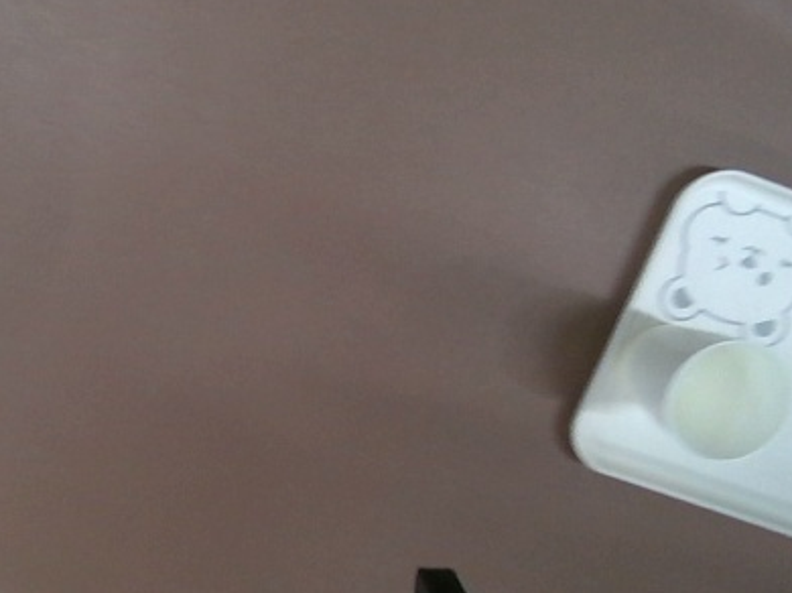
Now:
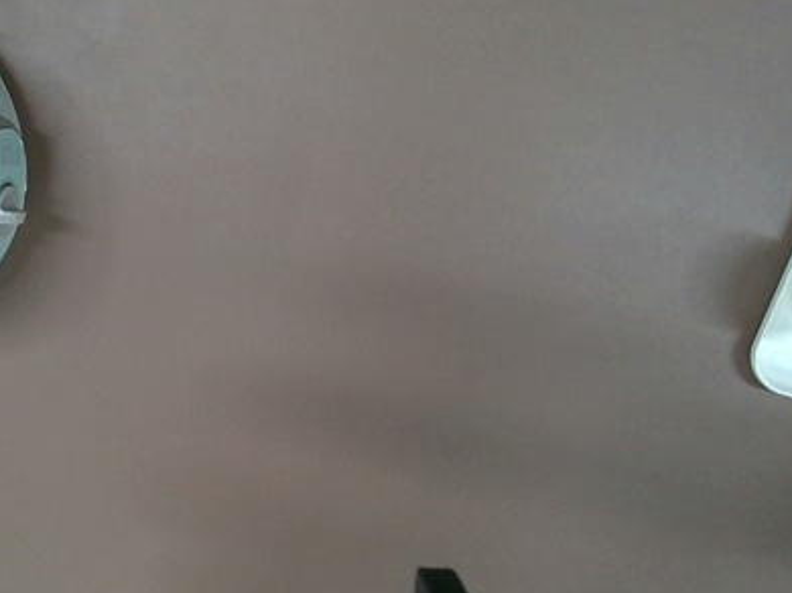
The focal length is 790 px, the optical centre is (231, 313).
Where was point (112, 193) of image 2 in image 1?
out of view
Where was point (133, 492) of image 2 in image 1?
out of view
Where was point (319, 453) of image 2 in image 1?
[88, 513]
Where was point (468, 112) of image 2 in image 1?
[257, 136]
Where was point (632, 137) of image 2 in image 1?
[445, 174]
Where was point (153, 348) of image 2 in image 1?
out of view
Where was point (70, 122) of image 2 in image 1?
out of view
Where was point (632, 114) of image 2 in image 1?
[446, 148]
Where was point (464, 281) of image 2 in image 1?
[251, 328]
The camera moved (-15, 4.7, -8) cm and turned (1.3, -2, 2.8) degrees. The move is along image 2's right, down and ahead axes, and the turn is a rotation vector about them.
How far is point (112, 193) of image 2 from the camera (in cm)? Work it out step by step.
In image 1: out of view, so can't triangulate
Estimated depth ≈ 62.4 cm
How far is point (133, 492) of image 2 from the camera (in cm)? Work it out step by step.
In image 1: out of view, so can't triangulate
Estimated depth ≈ 67.2 cm
